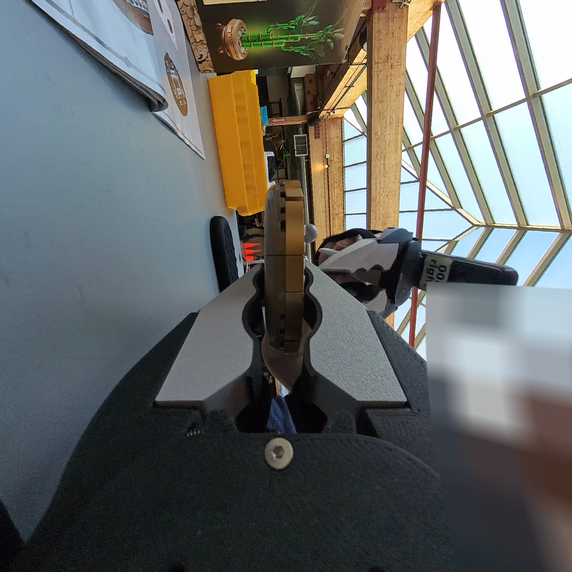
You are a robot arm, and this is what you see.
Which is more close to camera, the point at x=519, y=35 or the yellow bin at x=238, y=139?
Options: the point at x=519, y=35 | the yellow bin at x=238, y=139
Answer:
the yellow bin at x=238, y=139
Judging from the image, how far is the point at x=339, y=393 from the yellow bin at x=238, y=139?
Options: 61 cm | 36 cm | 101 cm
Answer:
61 cm
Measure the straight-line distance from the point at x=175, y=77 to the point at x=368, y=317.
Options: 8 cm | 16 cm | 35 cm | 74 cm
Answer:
35 cm
